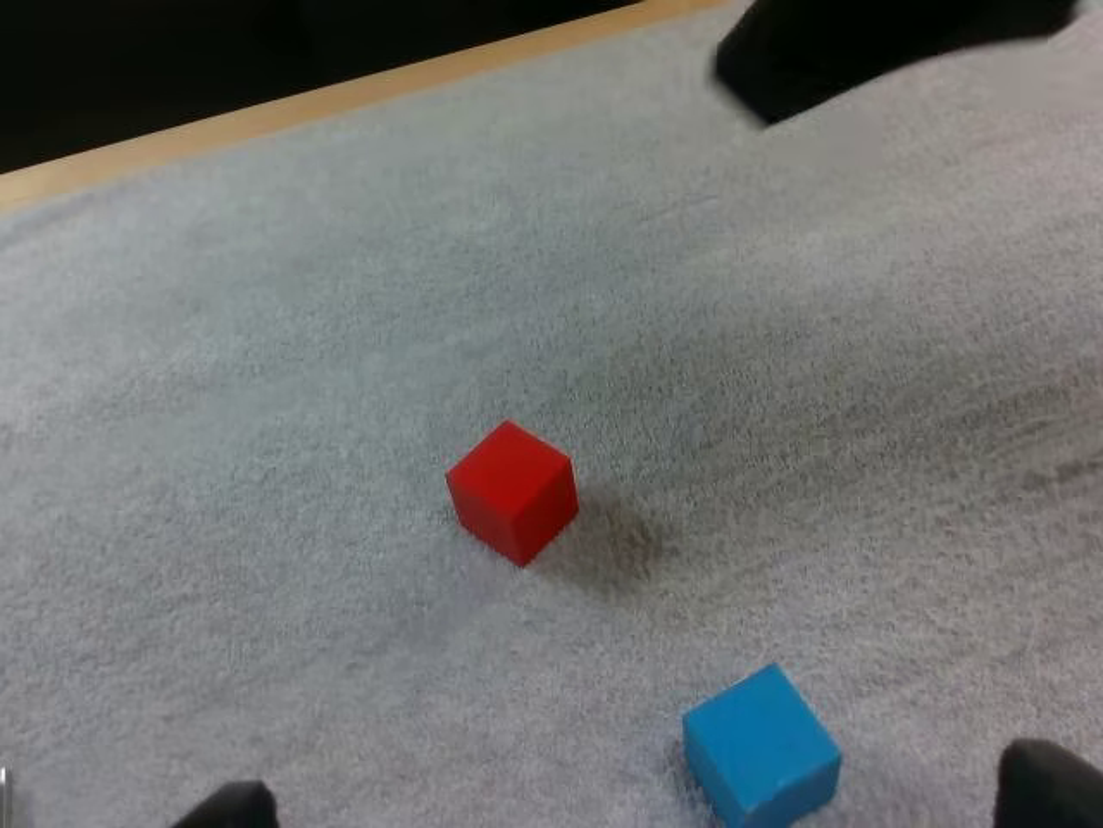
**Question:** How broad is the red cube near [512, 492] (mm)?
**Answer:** 49 mm

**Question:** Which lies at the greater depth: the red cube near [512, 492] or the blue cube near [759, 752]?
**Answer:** the red cube

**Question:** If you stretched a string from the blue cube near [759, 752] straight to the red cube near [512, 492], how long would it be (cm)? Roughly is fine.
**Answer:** 13 cm

